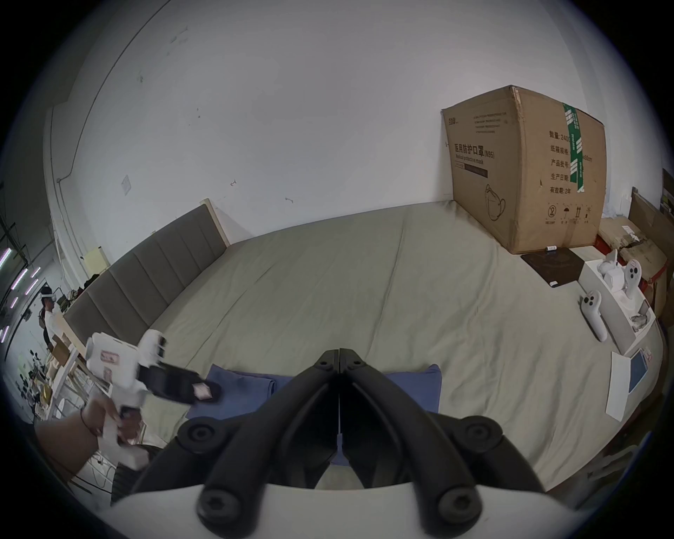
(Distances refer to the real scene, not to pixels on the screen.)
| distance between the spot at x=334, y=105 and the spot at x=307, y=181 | 18 inches |
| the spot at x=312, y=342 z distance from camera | 16 inches |
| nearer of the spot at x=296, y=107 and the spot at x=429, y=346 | the spot at x=429, y=346 |
